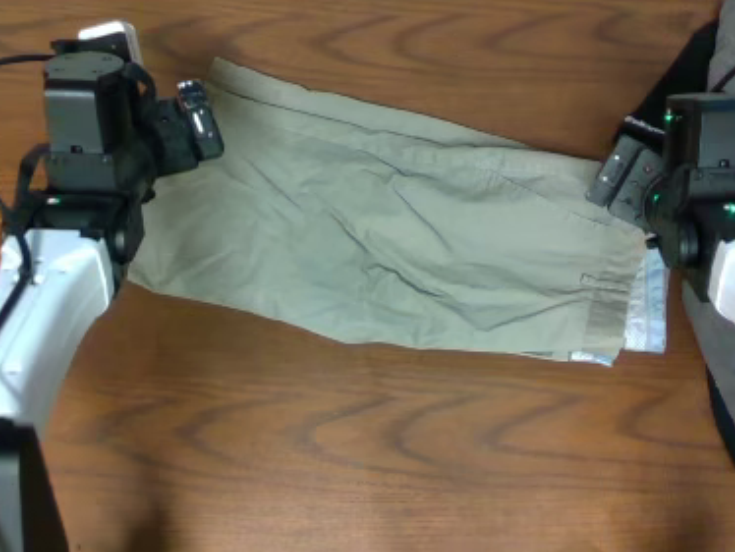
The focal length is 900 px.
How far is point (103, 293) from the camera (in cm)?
59.9
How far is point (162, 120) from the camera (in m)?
0.752
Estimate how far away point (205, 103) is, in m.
0.768
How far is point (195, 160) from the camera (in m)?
0.769
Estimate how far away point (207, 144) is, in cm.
78.3
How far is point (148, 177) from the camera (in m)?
0.722
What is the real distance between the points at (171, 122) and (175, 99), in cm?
2.0
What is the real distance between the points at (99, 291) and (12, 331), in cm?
9.3
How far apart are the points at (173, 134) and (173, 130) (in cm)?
0.4
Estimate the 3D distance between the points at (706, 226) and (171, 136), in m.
0.429
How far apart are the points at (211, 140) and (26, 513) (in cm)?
42.2
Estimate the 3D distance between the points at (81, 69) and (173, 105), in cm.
11.4
